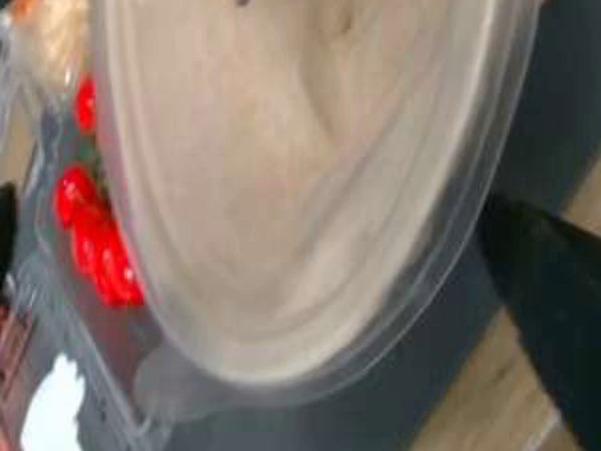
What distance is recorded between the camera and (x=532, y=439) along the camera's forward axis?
15.5cm

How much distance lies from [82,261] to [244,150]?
180 millimetres

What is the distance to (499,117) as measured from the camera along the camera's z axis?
9.8 centimetres

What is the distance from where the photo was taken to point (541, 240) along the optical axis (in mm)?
115

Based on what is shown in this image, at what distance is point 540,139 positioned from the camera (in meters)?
0.162

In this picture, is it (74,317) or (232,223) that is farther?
(74,317)

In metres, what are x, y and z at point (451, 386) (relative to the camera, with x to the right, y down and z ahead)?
(0.037, 0.031, 0.174)

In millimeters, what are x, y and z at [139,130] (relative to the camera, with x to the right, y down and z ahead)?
(-52, -23, 201)

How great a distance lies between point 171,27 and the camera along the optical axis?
21.5 centimetres

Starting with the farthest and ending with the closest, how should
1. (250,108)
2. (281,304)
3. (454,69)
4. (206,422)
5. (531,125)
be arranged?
1. (206,422)
2. (250,108)
3. (531,125)
4. (281,304)
5. (454,69)

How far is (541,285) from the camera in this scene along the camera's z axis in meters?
0.115

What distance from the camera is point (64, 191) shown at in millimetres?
374

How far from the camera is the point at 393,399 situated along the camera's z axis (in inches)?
7.44

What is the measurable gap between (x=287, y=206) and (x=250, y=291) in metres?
0.027

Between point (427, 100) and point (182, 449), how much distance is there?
19.6cm

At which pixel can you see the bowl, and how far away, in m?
[309, 43], 0.198 m

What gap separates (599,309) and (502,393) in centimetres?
6.4

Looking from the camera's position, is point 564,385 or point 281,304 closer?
point 564,385
